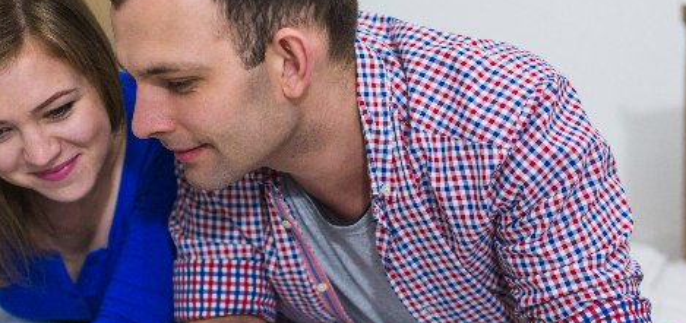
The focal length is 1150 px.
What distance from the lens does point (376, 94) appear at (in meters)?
1.24

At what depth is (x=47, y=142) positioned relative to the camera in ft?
4.09

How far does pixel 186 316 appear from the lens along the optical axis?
55.0 inches

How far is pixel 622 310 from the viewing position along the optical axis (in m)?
1.21

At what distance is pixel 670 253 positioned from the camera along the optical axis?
2499 millimetres

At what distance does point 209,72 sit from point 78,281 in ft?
1.72

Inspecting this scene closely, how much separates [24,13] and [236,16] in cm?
28

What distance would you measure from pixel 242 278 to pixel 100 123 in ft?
0.84

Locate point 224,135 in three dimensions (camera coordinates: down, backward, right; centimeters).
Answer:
(-3, -114, -12)

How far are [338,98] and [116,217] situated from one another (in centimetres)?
38

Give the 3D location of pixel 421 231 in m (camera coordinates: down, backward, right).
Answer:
(0.08, -1.27, 0.08)

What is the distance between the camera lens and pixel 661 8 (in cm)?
246

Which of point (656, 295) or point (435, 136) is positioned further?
point (656, 295)

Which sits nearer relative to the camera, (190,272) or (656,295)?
(190,272)

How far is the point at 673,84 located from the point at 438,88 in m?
1.37

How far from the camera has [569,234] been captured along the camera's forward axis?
1189mm

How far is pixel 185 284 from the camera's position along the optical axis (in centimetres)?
140

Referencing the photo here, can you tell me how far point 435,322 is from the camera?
142cm

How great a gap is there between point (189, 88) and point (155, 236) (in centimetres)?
36

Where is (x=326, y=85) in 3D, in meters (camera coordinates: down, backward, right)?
(-0.08, -1.22, -0.02)

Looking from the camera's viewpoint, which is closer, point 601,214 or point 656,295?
point 601,214
